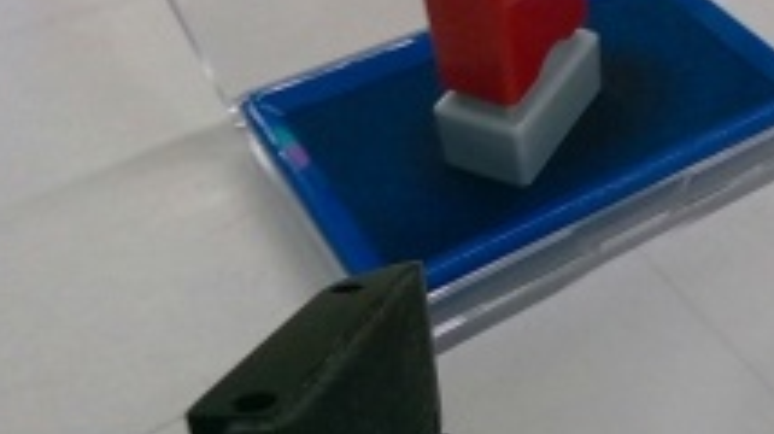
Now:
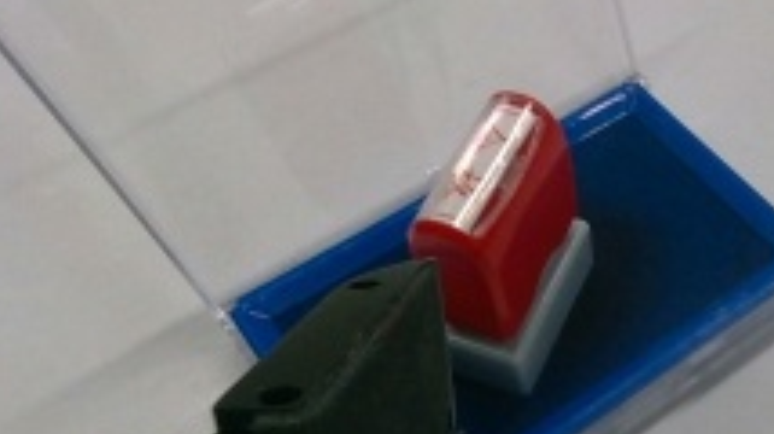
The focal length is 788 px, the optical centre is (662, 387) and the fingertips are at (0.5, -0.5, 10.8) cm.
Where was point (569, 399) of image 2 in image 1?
[568, 192]
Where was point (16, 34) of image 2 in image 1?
out of view
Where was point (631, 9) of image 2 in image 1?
out of view
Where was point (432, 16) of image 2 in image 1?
out of view
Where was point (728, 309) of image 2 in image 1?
[732, 131]
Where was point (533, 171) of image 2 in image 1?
out of view
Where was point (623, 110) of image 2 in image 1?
out of view
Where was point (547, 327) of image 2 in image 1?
[551, 120]
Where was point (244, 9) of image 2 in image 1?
out of view
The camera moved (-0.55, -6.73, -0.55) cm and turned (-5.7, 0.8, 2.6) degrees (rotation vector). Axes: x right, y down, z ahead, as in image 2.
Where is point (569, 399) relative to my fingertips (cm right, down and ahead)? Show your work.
Match in image 1: (568, 192)
Lens distortion: small
With the camera's turn undone = (568, 192) rotated by (5.7, -0.8, -2.6) degrees = (543, 111)
Shift in y = 111 - 399 = -288 px
Pixels from centre = 111 - 387 = -276 px
Depth = (focal length * move down - pixels from centre * move ahead) / shift = (788 * (-6.73) - (-276) * (-0.55)) / (-288) = (-5303.24 - 151.8) / (-288) = -5455.04 / (-288) = 18.9 cm
Right of the camera = (x - centre x) * depth / focal length = (569 - 662) * 18.9 / 788 = -2.2 cm
Down from the camera = (y - centre y) * depth / focal length = (399 - 387) * 18.9 / 788 = 0.3 cm
From the fingertips = (right, down, depth) - fingertips = (-2.2, 0.3, 18.9) - (0.5, -0.5, 10.8) = (-2.7, 0.8, 8.1) cm
Is that point where the fingertips would close? no
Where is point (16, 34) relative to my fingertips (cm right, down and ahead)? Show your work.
Match in image 1: out of view, so can't triangulate
Depth by eye ~ 15.6 cm
Right of the camera ~ -12.9 cm
Down from the camera ~ -7.1 cm
From the fingertips = (right, down, depth) - fingertips = (-12.9, -7.1, 15.6) - (0.5, -0.5, 10.8) = (-13.4, -6.6, 4.8) cm
Is that point where the fingertips would close? no
